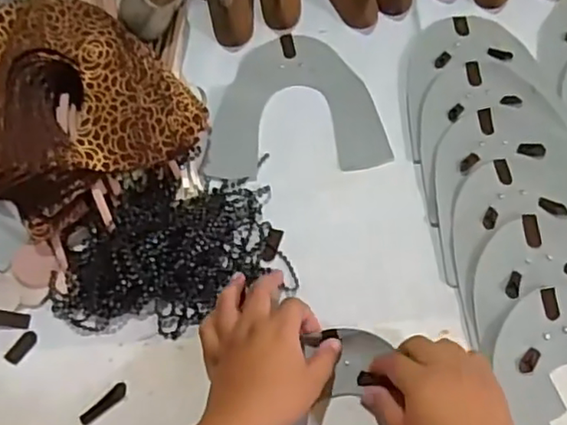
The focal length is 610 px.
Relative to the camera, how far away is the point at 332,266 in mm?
516

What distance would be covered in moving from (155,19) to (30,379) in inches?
12.73

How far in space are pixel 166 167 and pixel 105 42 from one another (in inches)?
4.51

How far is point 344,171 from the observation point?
55.7 cm

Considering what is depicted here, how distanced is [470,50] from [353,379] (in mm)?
346

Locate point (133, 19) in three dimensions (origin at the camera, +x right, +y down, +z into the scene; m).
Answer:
(-0.133, -0.172, 0.560)

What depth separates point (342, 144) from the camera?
0.571 meters

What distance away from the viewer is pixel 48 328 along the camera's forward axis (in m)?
0.501

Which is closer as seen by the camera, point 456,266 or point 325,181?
point 456,266

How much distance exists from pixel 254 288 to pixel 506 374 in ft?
0.669

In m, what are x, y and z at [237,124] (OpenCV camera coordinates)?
(-0.043, -0.083, 0.582)

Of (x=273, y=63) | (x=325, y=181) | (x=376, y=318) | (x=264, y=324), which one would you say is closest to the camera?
(x=264, y=324)

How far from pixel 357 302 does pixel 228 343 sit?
119mm

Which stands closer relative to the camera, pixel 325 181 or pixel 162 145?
pixel 162 145

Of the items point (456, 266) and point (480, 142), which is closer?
point (456, 266)

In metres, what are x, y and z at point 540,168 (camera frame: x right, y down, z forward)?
(0.230, -0.040, 0.538)

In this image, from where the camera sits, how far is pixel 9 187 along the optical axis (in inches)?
19.13

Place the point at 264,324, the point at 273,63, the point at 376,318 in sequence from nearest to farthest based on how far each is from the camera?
the point at 264,324, the point at 376,318, the point at 273,63

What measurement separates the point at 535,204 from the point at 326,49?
25.6 cm

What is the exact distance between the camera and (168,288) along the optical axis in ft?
1.624

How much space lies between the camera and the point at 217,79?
60.2 centimetres

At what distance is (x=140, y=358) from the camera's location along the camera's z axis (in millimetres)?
484

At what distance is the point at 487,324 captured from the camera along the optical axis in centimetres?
47.2
